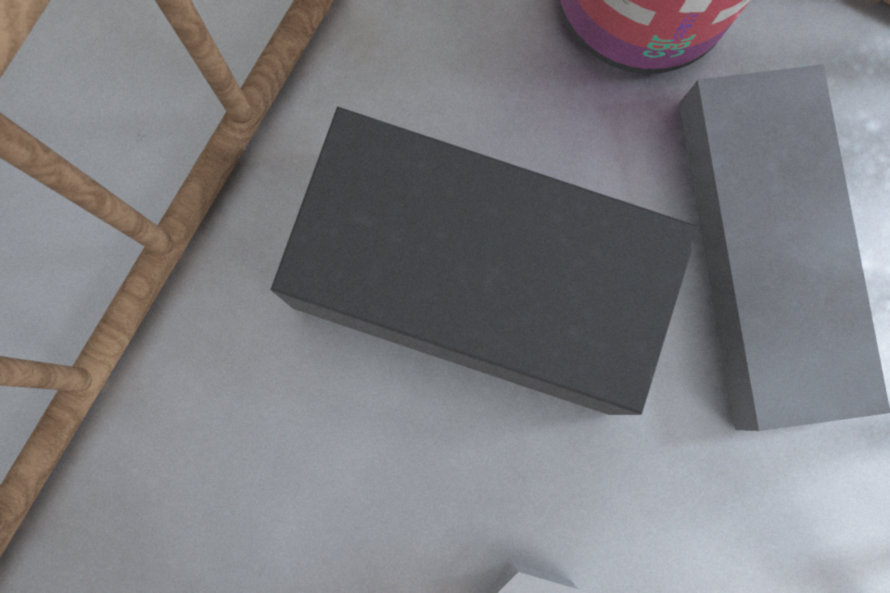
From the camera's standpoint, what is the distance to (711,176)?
0.288 metres

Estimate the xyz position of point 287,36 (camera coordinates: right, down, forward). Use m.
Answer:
(-0.050, -0.083, 0.297)

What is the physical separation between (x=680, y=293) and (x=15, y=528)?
219 mm

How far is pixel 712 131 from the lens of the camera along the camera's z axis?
0.942ft

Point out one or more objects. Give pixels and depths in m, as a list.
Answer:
- box (485,264): 0.255 m

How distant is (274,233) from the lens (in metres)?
0.302

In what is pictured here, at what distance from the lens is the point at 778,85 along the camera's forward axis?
0.949ft

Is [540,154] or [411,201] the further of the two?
[540,154]

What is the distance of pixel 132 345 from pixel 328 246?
8.4 centimetres

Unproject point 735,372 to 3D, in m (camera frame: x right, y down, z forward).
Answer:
(0.090, 0.023, 0.289)

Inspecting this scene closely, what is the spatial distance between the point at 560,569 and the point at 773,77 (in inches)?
6.57

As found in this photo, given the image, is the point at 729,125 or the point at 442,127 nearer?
the point at 729,125

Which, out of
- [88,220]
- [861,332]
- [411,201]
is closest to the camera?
[411,201]

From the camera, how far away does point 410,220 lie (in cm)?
25.6

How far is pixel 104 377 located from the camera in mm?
286

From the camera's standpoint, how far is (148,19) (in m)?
0.310

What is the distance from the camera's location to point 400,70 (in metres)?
0.310

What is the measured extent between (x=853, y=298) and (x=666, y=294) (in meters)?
0.068
